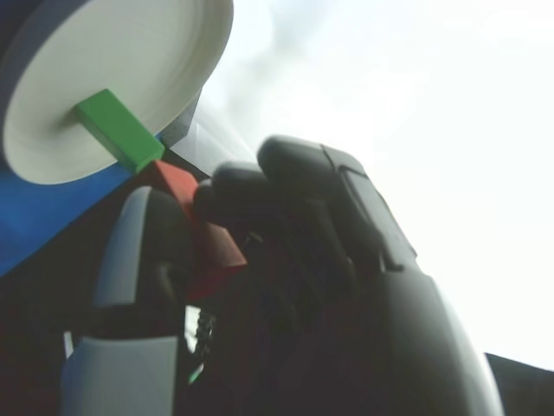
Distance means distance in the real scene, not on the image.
distance between the point at column 147, row 142 and the point at column 138, row 145	7 millimeters
the point at column 34, row 41 depth	111 millimeters
the point at column 124, row 158 distance from lens	227 millimeters
closer one (the point at column 85, row 105, the point at column 22, row 70)	the point at column 22, row 70
distance camera to the point at column 147, row 142	233 millimeters
